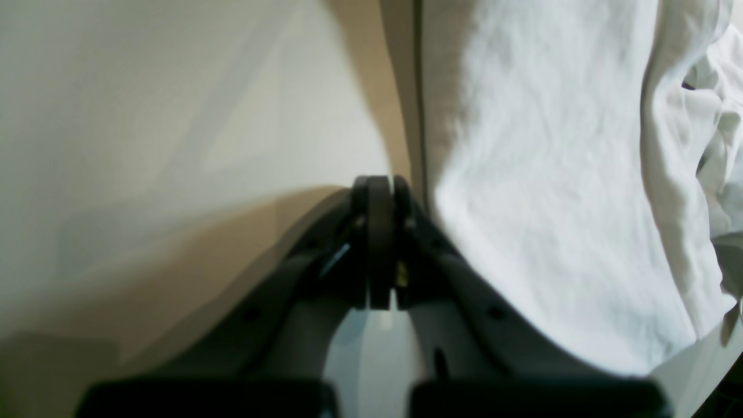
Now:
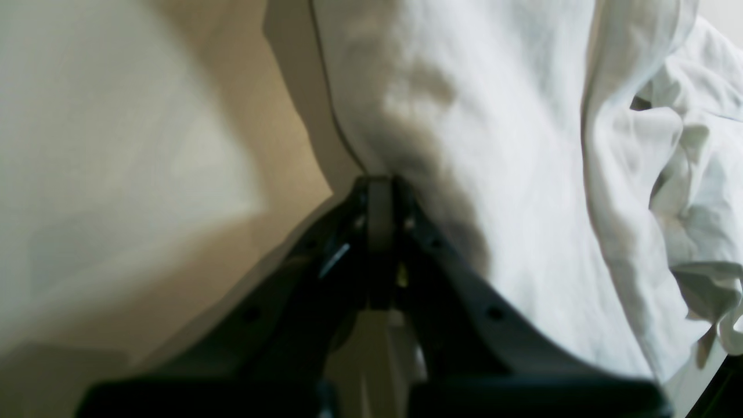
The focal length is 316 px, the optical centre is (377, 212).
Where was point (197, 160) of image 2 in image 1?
[330, 77]
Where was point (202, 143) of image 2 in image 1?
[334, 64]
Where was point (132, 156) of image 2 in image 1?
[284, 66]
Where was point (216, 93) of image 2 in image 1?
[348, 26]
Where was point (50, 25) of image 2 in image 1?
out of view
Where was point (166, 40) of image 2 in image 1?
out of view
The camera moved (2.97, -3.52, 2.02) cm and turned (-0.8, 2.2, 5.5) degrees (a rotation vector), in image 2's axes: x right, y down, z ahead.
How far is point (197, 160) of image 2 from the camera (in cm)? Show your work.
Same point in image 1: (330, 77)
Lens distortion: small
With the camera's turn undone = (330, 77) rotated by (0.8, -2.2, -5.5) degrees = (304, 77)
Parallax in x = 304 - 197 = 107 px
Pixels from centre = 304 - 377 = -73 px
Depth = (focal length * move right - pixels from centre * move ahead) / parallax = (316 * 2.97 - (-73) * 2.02) / 107 = (938.52 - (-147.46)) / 107 = 1085.98 / 107 = 10.1 cm
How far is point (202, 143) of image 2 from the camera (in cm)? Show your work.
Same point in image 1: (334, 64)
Lens distortion: small
With the camera's turn undone = (334, 64) rotated by (0.8, -2.2, -5.5) degrees = (307, 63)
Parallax in x = 307 - 202 = 105 px
Pixels from centre = 307 - 377 = -70 px
Depth = (focal length * move right - pixels from centre * move ahead) / parallax = (316 * 2.97 - (-70) * 2.02) / 105 = (938.52 - (-141.4)) / 105 = 1079.92 / 105 = 10.3 cm
